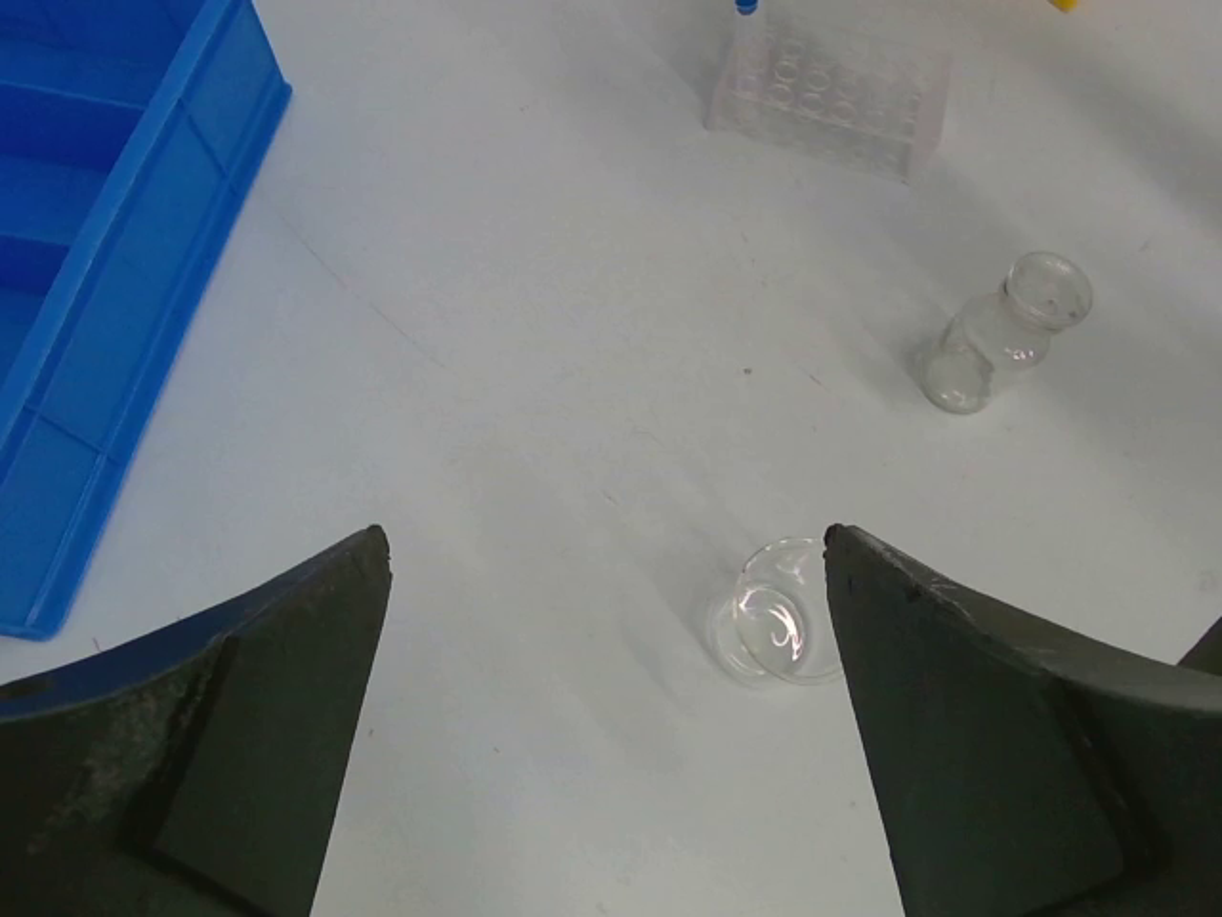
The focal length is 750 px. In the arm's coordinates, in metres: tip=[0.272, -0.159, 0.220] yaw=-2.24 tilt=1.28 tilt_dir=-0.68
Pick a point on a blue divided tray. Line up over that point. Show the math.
Blue divided tray: at (163, 167)
Spot straight below the gripper: (595, 678)
Offset right in the image ≈ -0.205 m
Offset up in the image ≈ 0.222 m
Image right, in the arm's axes = (cos(yaw), sin(yaw)) = (cos(-2.24), sin(-2.24)) = (-0.620, -0.784)
Image up, in the arm's axes = (-sin(yaw), cos(yaw)) = (0.784, -0.620)
Move = offset right × image right + offset up × image up = -0.205 × (-0.620, -0.784) + 0.222 × (0.784, -0.620) = (0.301, 0.023) m
Goal = tip + move = (0.272, -0.159) + (0.301, 0.023) = (0.573, -0.136) m
Distance to move = √(0.301² + 0.023²) = 0.302 m
Already lined up (within 0.02 m)? 0.302 ≥ 0.02, so no
